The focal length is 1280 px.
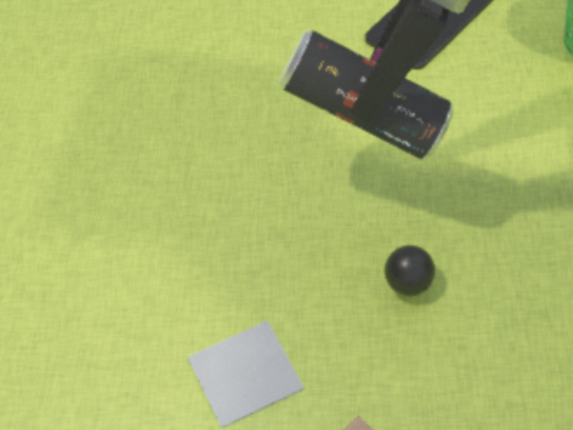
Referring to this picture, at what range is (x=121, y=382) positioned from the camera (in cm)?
105.5

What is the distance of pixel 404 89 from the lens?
1.00 meters

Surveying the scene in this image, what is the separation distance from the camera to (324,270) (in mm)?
1097

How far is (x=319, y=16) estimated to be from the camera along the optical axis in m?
1.28

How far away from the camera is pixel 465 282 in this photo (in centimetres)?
107.3
